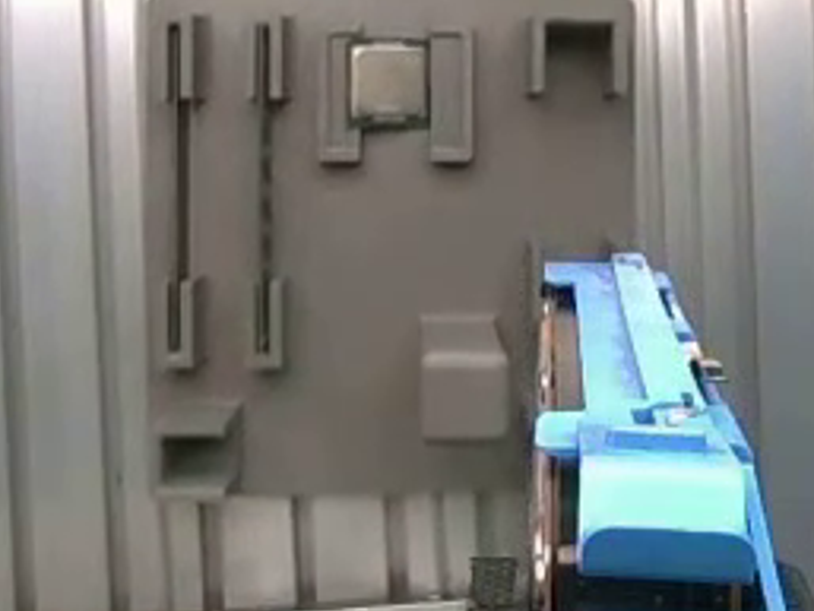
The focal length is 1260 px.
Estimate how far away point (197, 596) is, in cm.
53.8
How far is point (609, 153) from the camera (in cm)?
54.5
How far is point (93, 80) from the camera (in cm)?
53.7
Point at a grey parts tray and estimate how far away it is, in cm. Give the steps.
Location: (375, 159)
Edge pixels: (147, 243), (631, 243)
Apparent span = 631 - 147 = 484 px
Actual span ~ 20.6 cm
Distance = focal length * actual span / apparent span = 1260 * 20.6 / 484 = 53.6 cm
